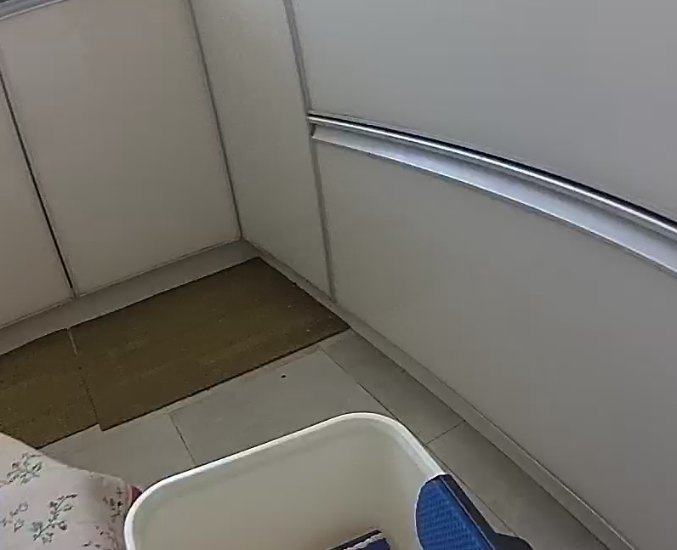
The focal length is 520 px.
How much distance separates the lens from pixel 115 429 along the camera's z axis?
2.554ft

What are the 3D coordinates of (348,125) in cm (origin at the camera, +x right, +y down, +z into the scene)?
(1.9, -19.9, 68.4)

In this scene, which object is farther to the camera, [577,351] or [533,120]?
[577,351]

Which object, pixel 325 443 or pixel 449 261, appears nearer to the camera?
pixel 325 443

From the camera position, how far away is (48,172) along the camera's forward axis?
904mm

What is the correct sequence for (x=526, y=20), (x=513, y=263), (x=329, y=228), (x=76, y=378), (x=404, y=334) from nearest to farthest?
(x=526, y=20) < (x=513, y=263) < (x=404, y=334) < (x=329, y=228) < (x=76, y=378)

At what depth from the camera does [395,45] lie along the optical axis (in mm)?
548

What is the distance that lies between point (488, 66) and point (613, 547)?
0.51 m

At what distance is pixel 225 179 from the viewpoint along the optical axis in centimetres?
113.1

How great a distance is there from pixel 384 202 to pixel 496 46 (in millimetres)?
289

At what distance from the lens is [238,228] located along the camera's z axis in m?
1.19

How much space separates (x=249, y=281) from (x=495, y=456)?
696 millimetres

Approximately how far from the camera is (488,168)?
0.51 meters

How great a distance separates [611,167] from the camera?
0.38 metres

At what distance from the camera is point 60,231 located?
959mm

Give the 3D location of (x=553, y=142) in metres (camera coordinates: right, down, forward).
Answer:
(0.193, -0.118, 0.427)

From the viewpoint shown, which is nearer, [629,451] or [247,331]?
[629,451]

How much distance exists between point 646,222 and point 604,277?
7.3cm

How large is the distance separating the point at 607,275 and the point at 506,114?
0.550ft

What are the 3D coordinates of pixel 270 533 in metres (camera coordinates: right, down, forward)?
(-0.051, 0.218, 0.404)

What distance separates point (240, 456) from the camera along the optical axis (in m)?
0.38

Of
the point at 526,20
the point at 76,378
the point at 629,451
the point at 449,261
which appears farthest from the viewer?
the point at 76,378

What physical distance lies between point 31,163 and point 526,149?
87.5cm
